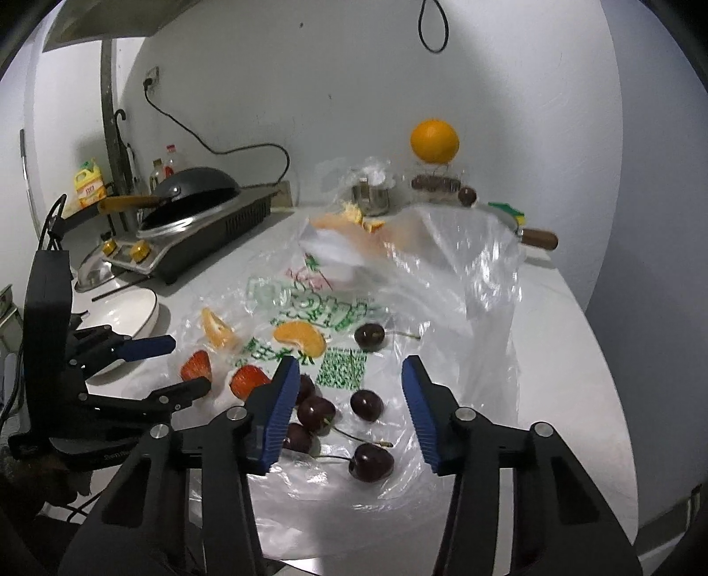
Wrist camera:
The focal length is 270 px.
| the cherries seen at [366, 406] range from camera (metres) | 0.186 |
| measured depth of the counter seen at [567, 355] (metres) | 0.217 |
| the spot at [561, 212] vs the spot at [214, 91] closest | spot at [561, 212] |
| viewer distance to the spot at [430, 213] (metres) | 0.144 |
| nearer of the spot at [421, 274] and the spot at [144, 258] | spot at [421, 274] |
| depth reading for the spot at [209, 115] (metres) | 0.660 |
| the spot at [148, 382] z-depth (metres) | 0.231 |
